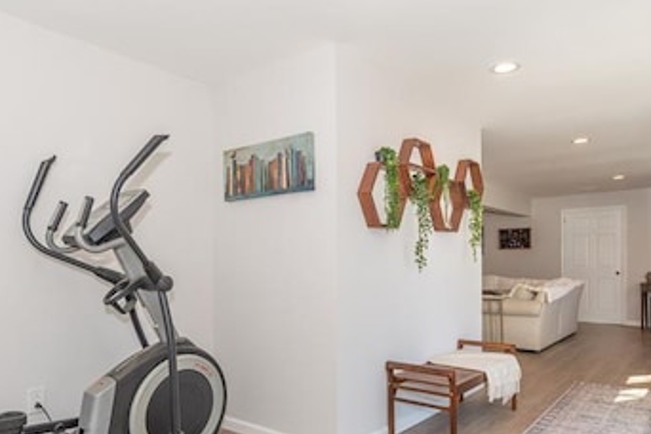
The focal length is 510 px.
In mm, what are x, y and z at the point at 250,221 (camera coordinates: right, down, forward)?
(-486, 44, 3315)

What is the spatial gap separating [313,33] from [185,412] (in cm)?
206

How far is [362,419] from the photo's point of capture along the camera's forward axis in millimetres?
2938

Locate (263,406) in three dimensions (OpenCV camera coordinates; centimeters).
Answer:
(-39, 121, 315)

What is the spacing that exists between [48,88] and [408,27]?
6.29 feet

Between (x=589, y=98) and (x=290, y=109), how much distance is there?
2.29 m

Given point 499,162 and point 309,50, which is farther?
point 499,162

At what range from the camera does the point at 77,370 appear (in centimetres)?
275

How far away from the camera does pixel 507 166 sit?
649cm

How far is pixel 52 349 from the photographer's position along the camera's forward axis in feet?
8.74

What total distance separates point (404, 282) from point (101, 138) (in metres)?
2.06

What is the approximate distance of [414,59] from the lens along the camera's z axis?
3153mm

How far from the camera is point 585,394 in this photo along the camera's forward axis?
402 cm

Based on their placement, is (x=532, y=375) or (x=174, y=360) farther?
(x=532, y=375)

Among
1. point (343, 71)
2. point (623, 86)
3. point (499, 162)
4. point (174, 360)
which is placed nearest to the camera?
point (174, 360)

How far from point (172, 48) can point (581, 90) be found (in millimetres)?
2766

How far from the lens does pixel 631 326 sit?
7.95 m

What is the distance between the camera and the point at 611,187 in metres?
8.30

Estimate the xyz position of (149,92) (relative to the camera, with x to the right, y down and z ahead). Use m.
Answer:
(-1.09, -0.76, 3.25)

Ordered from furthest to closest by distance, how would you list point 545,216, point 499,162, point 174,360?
point 545,216 > point 499,162 > point 174,360

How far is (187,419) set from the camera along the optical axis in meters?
2.45

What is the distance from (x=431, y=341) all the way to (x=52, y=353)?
2.44 m

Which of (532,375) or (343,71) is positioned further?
(532,375)
